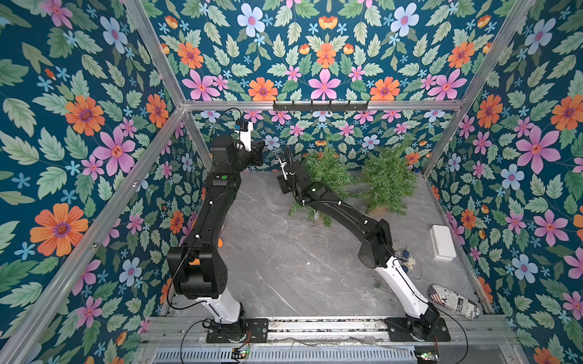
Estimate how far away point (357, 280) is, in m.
0.865
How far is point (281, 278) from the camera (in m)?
0.874
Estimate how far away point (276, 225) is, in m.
1.017
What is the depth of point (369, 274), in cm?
87.5
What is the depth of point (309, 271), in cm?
89.2
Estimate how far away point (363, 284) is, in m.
0.855
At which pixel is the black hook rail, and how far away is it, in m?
(277, 107), 0.933 m
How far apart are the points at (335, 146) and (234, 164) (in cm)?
61.5
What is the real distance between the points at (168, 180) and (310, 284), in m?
0.707
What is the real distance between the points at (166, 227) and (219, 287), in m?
0.553
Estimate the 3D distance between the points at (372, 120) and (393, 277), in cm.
70.0
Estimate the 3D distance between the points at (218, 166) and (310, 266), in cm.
53.6
